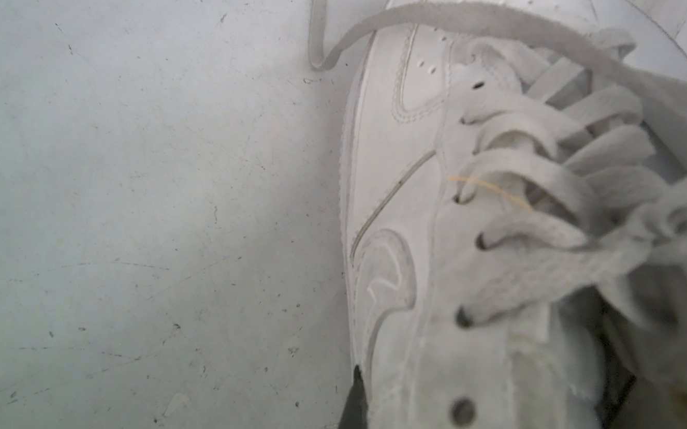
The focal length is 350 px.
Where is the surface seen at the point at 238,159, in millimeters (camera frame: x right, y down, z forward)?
(-51, -26, 180)

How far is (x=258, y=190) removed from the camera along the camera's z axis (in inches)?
6.94

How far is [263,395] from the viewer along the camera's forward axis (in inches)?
5.93

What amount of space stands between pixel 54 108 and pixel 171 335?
0.379ft

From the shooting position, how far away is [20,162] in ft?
0.55

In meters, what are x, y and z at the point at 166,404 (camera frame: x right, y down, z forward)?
(-0.068, 0.070, 0.146)

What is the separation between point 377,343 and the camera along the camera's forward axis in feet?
0.25

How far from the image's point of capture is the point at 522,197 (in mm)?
65

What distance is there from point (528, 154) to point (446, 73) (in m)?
0.04

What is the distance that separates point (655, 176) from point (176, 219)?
0.17m

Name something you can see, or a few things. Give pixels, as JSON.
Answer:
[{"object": "lace", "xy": [511, 19]}]

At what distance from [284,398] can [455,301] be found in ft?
0.37

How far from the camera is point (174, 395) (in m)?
0.15

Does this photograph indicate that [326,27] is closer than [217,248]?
No

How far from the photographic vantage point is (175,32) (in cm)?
19.6

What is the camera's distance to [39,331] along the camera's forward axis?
14.9cm

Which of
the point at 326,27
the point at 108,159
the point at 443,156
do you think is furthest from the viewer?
the point at 326,27

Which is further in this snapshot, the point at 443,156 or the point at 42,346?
the point at 42,346
